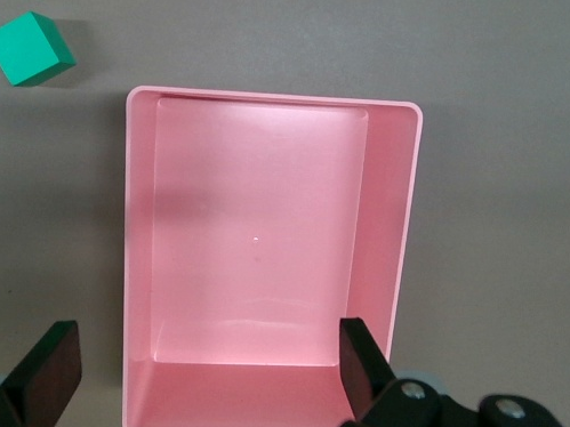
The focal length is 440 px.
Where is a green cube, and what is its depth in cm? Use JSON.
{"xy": [29, 48], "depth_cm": 38.5}
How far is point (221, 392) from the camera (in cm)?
46.1
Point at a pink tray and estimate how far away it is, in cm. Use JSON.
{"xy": [267, 201], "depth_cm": 46.9}
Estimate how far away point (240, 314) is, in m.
0.492
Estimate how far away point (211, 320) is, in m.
0.492
